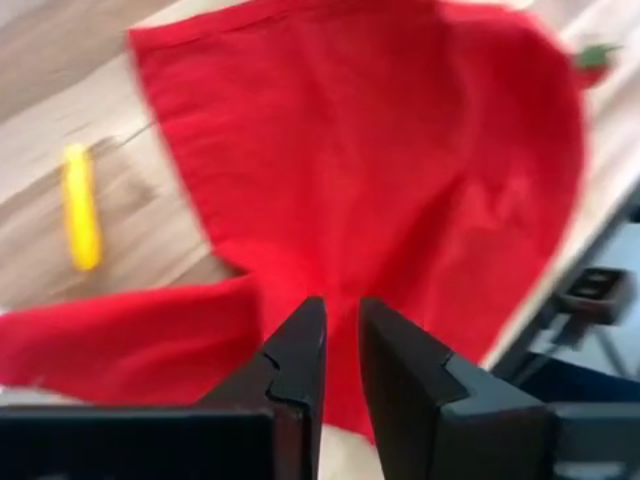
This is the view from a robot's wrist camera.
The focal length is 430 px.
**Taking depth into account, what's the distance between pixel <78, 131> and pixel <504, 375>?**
38.8 cm

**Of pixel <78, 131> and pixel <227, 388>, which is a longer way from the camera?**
pixel <78, 131>

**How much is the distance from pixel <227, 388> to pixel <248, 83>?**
24.9 cm

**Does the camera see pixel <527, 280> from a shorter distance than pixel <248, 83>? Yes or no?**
no

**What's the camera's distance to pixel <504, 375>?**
39.4 cm

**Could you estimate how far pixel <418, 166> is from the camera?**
32.6 cm

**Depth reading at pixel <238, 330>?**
24.6 cm

